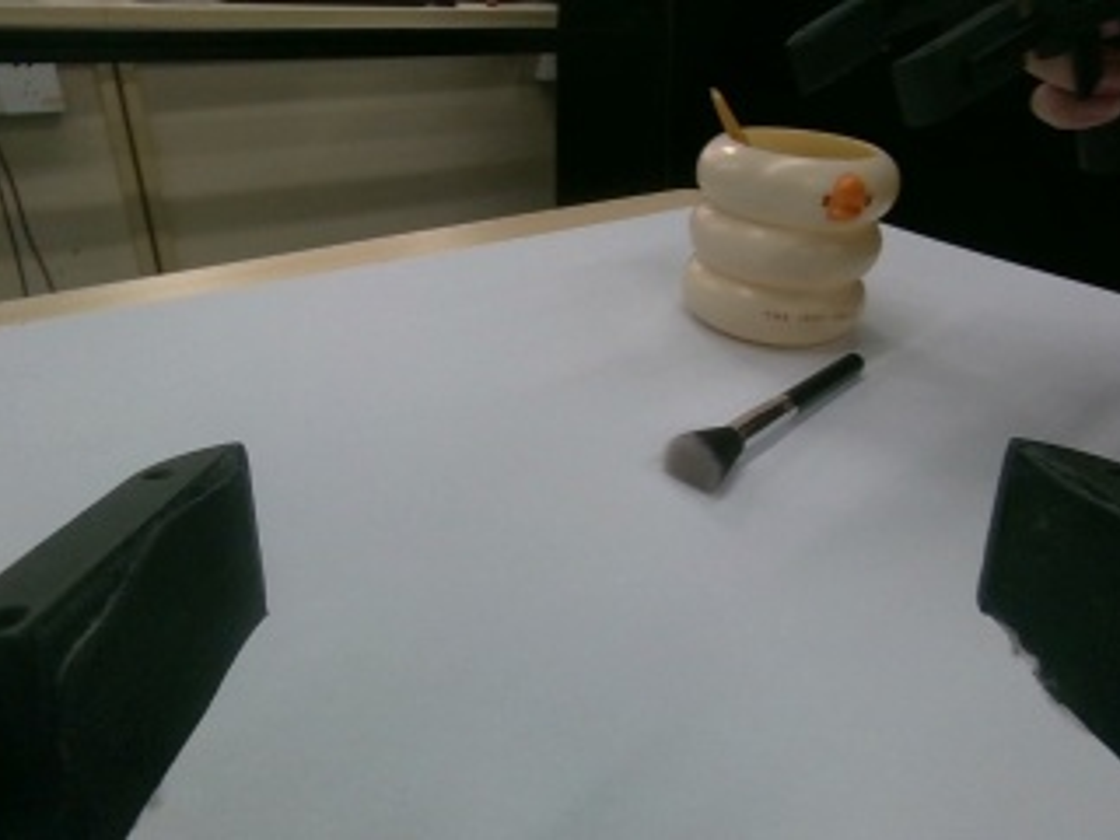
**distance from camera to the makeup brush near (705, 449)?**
About 28.8 centimeters from the camera.

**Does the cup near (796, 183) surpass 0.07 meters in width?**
yes

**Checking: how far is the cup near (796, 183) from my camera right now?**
It's about 36.1 centimeters away.

